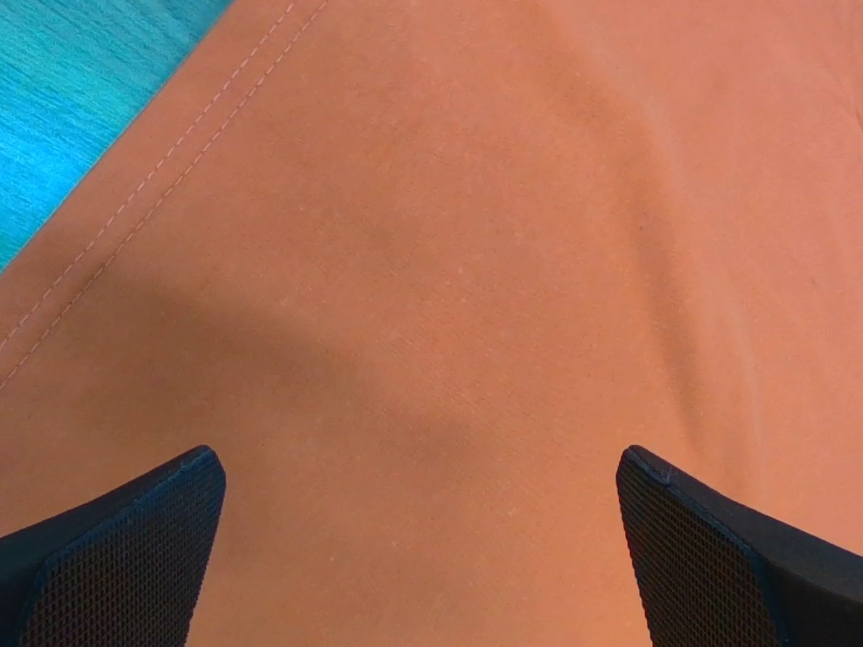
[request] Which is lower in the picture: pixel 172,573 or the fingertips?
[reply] pixel 172,573
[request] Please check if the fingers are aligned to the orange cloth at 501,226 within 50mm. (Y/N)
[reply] Y
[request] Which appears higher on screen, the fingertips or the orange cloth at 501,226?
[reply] the orange cloth at 501,226
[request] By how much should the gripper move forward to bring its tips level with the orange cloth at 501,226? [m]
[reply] 0.104m
